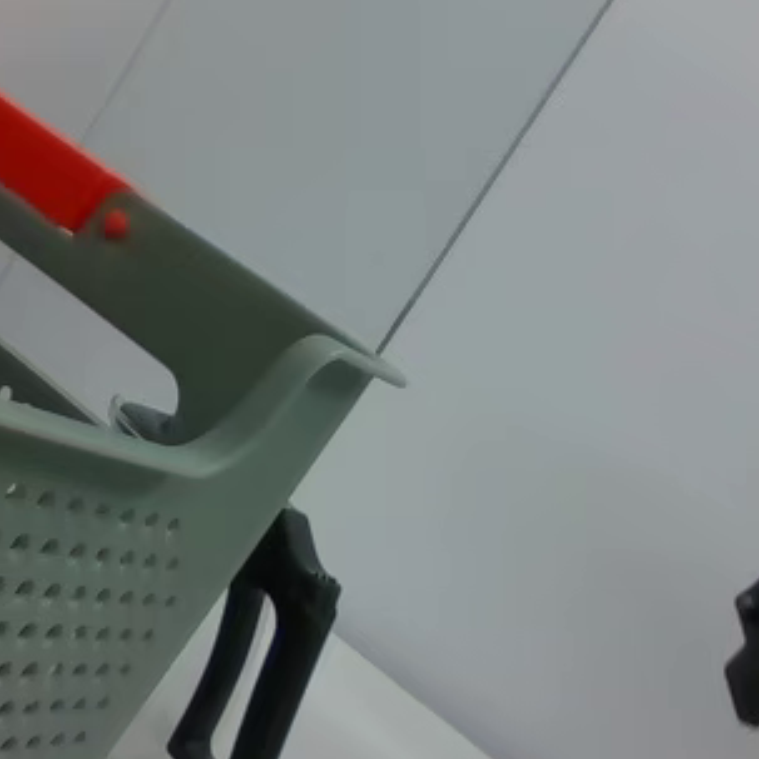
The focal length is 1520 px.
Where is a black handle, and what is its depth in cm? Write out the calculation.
Location: (284, 572)
Edges: (217, 641), (310, 678)
Apparent size = √((310 − 217)² + (678 − 641)²) = 100 px
Physical size ≈ 3.9 cm
Distance = focal length × physical size / apparent size = 1520 × 3.9 / 100 = 59.3 cm
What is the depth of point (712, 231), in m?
0.903
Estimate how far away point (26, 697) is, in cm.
33.3
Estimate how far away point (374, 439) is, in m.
0.990
